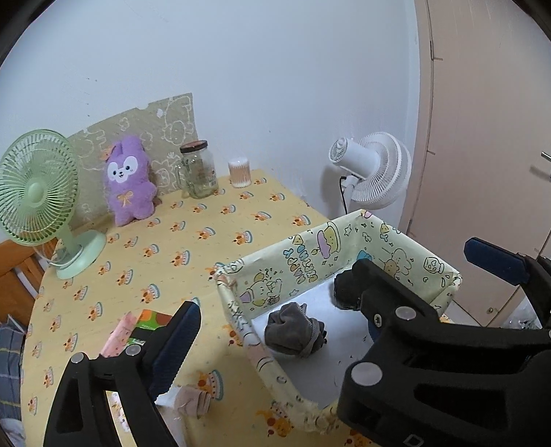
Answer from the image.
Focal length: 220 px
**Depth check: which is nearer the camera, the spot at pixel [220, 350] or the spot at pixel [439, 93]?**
The spot at pixel [220, 350] is nearer.

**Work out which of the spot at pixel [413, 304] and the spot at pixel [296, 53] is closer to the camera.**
The spot at pixel [413, 304] is closer.

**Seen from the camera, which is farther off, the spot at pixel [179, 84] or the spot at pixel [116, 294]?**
The spot at pixel [179, 84].

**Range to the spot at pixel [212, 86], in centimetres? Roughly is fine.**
Depth: 53 centimeters.

